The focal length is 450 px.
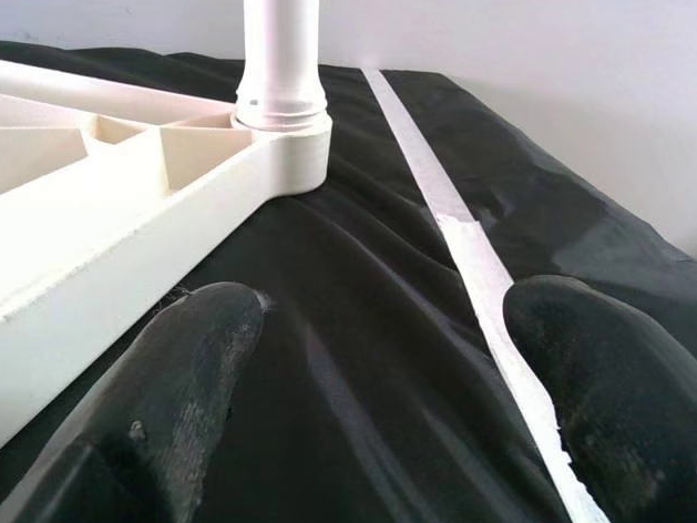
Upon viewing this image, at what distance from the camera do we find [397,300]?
19.1 centimetres

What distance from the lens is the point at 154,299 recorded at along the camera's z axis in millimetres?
168

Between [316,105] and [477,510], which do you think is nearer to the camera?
[477,510]

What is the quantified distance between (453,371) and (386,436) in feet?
0.12

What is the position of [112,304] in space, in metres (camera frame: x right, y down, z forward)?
(-0.077, 0.014, 0.147)

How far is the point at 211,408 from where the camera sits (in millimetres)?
70

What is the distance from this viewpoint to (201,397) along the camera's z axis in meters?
0.07

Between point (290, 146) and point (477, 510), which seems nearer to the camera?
point (477, 510)

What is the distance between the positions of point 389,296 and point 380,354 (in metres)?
0.04

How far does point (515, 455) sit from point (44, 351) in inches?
5.56

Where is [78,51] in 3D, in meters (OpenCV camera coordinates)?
(-0.297, -0.231, 0.490)

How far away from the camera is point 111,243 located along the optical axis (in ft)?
0.46

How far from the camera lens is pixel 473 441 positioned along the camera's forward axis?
14.1 cm

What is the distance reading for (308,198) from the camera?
268 millimetres

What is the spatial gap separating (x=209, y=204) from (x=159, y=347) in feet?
0.43

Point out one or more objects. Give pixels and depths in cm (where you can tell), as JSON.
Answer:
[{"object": "black cloth", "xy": [360, 284], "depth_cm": 19.9}, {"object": "leg", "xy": [279, 52]}]

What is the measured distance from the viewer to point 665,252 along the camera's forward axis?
0.26 metres
